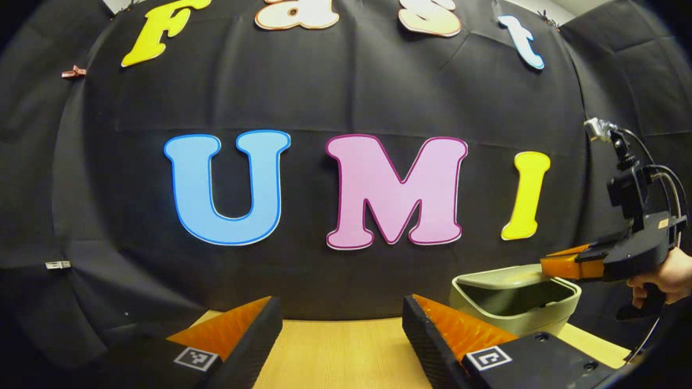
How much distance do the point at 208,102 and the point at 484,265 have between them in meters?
0.898

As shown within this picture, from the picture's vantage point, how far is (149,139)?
0.519 meters

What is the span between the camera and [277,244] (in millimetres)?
587

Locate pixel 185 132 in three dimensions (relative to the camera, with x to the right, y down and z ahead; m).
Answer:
(-0.401, -0.176, 0.526)

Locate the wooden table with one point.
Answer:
(330, 386)

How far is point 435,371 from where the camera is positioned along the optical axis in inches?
3.07

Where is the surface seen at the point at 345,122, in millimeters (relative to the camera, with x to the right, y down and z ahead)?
(-1, -185, 555)

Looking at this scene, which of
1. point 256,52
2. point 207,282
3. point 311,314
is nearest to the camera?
point 256,52

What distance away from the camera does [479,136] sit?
1.918 feet

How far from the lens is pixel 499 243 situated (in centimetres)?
62.6

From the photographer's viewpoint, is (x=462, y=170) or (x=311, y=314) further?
(x=311, y=314)

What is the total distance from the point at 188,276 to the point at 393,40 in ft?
3.013

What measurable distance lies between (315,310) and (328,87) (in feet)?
2.247

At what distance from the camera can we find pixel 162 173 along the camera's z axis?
53.2 centimetres

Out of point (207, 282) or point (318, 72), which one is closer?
point (318, 72)

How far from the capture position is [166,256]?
0.558 metres

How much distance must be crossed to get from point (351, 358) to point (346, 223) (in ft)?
1.297

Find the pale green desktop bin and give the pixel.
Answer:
(515, 298)

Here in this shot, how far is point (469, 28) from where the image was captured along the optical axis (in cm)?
54.6
